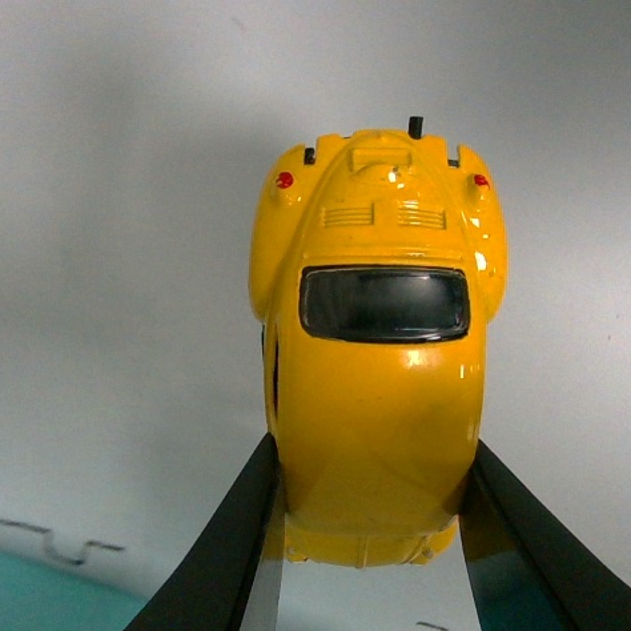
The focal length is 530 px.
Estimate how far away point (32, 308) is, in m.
0.228
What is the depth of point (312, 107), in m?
0.191
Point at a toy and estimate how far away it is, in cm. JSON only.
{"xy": [380, 252], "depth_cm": 8.2}
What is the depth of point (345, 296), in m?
0.082
